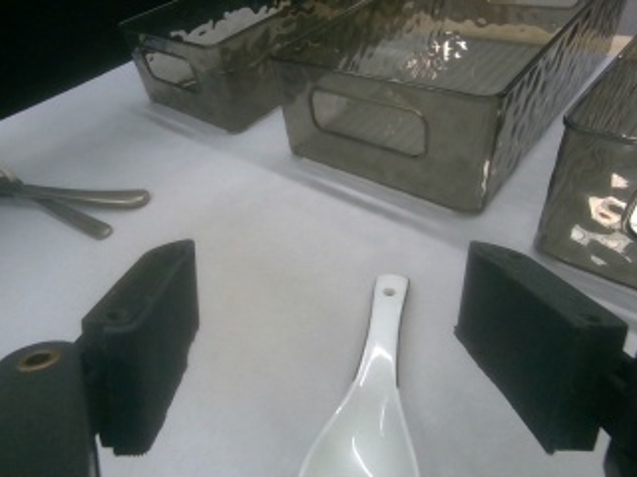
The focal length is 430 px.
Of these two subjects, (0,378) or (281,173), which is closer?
(0,378)

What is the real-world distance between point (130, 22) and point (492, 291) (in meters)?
0.429

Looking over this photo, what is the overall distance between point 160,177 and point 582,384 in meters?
0.322

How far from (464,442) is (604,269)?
0.360 ft

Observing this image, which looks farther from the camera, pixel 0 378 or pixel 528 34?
pixel 528 34

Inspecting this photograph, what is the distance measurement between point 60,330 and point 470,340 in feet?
0.748

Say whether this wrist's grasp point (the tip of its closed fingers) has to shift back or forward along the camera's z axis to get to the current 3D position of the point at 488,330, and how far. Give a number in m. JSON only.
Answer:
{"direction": "back", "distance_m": 0.020}

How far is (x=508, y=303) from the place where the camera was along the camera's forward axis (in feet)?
0.283

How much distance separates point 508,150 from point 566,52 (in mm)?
81

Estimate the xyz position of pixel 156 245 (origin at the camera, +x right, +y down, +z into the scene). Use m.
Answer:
(-0.107, 0.005, 0.279)

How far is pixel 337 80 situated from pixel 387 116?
0.036m

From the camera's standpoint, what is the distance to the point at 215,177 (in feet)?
1.074

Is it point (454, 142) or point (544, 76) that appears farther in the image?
point (544, 76)

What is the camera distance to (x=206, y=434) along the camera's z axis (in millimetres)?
186

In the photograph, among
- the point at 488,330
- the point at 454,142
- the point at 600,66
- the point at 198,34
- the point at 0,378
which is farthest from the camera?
the point at 198,34

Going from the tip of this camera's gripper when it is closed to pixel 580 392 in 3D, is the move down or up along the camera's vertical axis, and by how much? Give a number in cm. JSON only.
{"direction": "down", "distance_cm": 1.8}

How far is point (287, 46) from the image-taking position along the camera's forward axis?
295 millimetres

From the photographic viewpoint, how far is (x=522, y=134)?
268 mm

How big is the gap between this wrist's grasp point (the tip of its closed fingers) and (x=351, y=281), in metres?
0.128

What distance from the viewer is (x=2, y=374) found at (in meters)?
0.057

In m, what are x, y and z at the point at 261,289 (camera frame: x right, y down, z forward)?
(-0.032, 0.028, 0.242)

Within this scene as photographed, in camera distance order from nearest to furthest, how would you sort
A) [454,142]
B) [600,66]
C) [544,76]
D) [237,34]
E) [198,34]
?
[454,142], [544,76], [237,34], [600,66], [198,34]

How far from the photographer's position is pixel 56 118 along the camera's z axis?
1.444ft

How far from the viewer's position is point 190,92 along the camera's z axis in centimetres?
37.5

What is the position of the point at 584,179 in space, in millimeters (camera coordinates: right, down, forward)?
(114, -25, 194)

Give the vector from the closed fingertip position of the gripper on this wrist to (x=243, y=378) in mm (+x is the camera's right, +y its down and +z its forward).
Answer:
(-37, 60, 91)

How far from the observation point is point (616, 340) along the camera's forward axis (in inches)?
2.72
